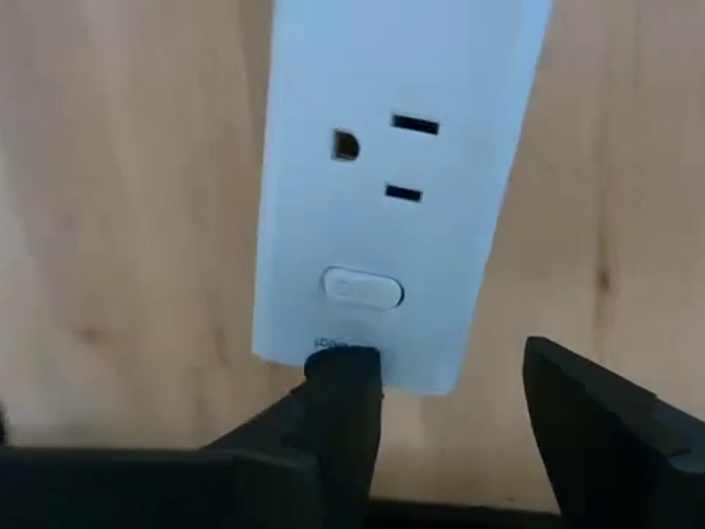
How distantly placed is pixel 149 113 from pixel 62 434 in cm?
12.6

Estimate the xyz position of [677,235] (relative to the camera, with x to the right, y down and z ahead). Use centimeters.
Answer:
(8.6, -0.8, 11.6)

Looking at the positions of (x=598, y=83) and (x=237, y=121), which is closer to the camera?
(x=598, y=83)

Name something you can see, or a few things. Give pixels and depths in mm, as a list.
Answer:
- white power strip [385,177]: 81 mm

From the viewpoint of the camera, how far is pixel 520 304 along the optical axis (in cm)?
13.2

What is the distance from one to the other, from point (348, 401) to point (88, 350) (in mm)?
133

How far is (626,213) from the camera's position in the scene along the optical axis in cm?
11.8

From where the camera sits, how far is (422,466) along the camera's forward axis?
0.16 meters

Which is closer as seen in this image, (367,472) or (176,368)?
(367,472)

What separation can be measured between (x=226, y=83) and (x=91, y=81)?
0.04 meters

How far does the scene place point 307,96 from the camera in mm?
78

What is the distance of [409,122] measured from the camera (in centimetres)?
7.7

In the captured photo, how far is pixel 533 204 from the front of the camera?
0.400 feet

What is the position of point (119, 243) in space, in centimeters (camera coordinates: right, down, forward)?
(-7.0, -0.6, 15.2)

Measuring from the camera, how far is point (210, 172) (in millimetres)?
138

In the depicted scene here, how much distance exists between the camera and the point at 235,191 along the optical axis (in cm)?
13.9

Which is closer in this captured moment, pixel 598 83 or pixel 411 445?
pixel 598 83

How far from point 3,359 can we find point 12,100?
0.297 ft
